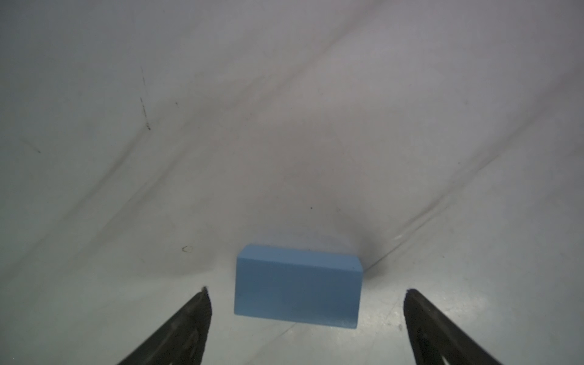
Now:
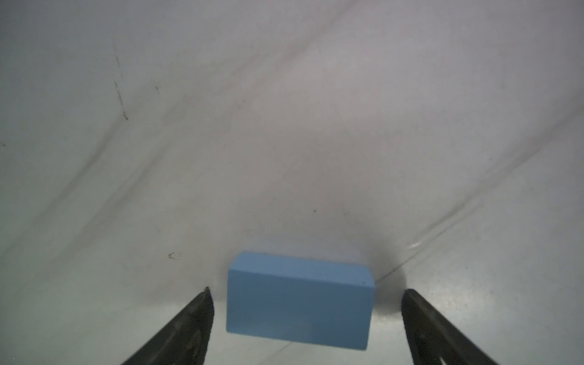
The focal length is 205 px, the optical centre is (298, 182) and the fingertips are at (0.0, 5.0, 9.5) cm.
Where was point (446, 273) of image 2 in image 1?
[425, 261]
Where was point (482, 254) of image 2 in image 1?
[456, 245]
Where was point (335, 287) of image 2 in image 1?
[328, 272]
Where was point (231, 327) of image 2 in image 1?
[238, 309]
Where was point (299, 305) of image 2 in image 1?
[298, 288]
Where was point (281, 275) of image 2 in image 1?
[282, 262]
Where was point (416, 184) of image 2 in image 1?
[397, 184]
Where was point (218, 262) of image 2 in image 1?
[226, 254]
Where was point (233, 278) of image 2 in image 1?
[241, 267]
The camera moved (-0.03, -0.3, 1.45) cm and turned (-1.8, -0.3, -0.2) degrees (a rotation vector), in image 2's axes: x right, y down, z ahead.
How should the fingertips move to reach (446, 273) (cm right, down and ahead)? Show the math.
In image 1: (425, 261)
Lens distortion: small
Corrected for the turn = (425, 261) rotated by (1.8, 0.3, 0.2) degrees = (425, 254)
Shift in x = 425 - 446 = -21 px
Pixels from centre = 425 - 298 = 127 px
Depth = (focal length * move right - pixels from centre * move ahead) / shift = (205 * (-0.03) - 127 * 1.45) / (-21) = (-6.15 - 184.15) / (-21) = -190.3 / (-21) = 9.1 cm
Right of the camera ≈ 6.5 cm
Down from the camera ≈ 3.8 cm
Offset = (right, down, depth) - fingertips = (6.5, 3.8, 9.1) - (0.0, 5.0, 9.5) = (6.5, -1.2, -0.4) cm
Between the fingers? no
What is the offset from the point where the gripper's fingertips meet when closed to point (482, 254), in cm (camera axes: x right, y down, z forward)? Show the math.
In image 1: (456, 245)
Lens distortion: small
Corrected for the turn = (456, 245) rotated by (1.8, 0.3, 0.2) degrees = (456, 239)
Shift in x = 456 - 482 = -26 px
Pixels from centre = 456 - 298 = 158 px
Depth = (focal length * move right - pixels from centre * move ahead) / shift = (205 * (-0.03) - 158 * 1.45) / (-26) = (-6.15 - 229.1) / (-26) = -235.25 / (-26) = 9.0 cm
Right of the camera ≈ 8.2 cm
Down from the camera ≈ 3.0 cm
Offset = (right, down, depth) - fingertips = (8.2, 3.0, 9.0) - (0.0, 5.0, 9.5) = (8.2, -2.0, -0.5) cm
Between the fingers? no
